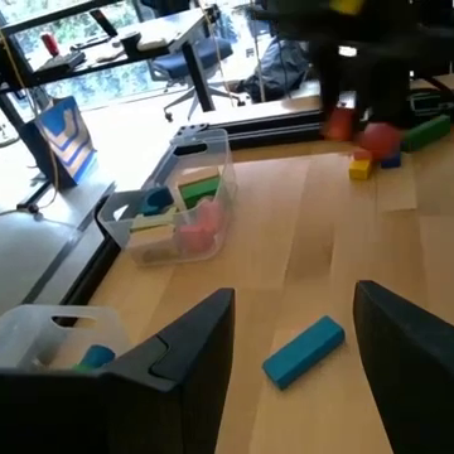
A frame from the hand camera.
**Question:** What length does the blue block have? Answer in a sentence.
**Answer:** The length of the blue block is about 7.8 cm.

